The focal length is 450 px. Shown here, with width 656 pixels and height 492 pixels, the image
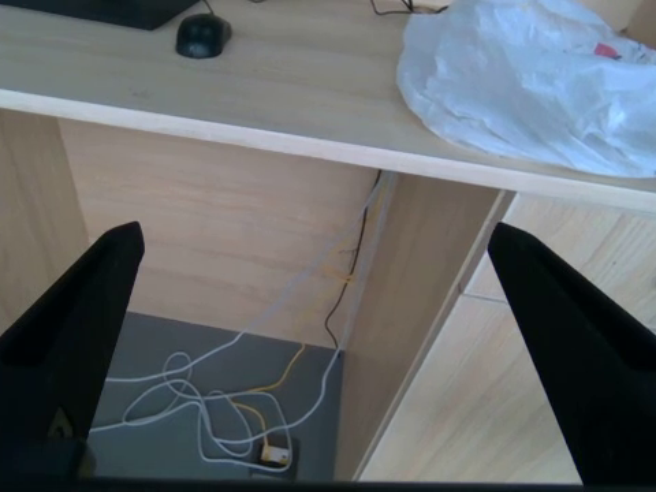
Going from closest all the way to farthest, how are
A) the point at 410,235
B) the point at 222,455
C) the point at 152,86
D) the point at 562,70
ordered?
the point at 562,70 < the point at 152,86 < the point at 410,235 < the point at 222,455

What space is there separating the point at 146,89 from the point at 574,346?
41.2cm

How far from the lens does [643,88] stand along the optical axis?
315mm

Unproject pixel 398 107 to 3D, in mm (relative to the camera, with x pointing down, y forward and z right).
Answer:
(-136, 449, 69)

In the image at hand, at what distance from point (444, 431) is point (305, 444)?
0.574 m

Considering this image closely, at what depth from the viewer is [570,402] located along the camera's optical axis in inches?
3.94

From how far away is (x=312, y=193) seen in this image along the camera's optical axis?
3.229 ft

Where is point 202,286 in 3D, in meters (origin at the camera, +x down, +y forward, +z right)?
(0.112, 1.214, -0.342)

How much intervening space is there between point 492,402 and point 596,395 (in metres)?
0.580

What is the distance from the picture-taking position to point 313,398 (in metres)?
1.226

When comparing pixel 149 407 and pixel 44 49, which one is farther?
pixel 149 407

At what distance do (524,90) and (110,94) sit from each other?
1.121ft

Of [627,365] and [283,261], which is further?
[283,261]

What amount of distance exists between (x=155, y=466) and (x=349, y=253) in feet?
2.336

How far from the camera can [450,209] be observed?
0.565 m

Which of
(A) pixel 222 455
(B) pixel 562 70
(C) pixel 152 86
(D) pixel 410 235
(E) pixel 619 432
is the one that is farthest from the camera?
(A) pixel 222 455

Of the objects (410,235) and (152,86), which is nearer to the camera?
(152,86)

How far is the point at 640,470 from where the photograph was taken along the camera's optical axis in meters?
0.081

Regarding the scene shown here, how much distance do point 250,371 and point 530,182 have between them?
1.038 m

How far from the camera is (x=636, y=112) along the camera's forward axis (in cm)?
32.6

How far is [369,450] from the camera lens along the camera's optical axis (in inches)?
30.53

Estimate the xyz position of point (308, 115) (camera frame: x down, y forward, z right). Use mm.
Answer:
(-118, 409, -17)

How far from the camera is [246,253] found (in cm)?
112.0
